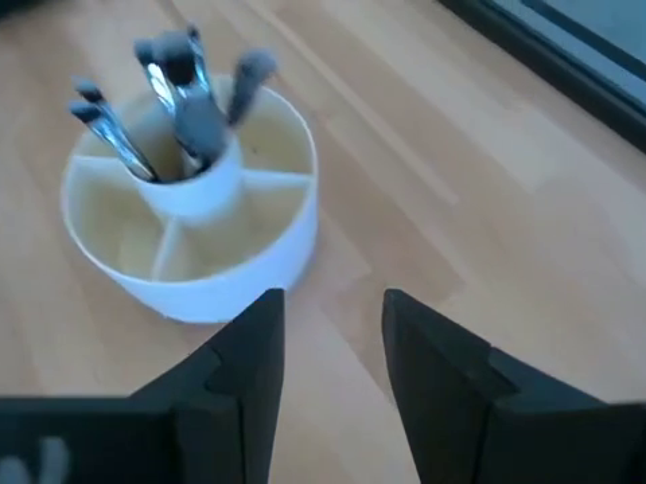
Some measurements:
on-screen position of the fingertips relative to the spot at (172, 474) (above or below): above
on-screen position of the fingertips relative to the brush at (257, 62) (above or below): below
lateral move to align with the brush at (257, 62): left 1.1 in
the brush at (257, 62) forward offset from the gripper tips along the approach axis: 4.8 in
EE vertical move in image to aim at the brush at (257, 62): up
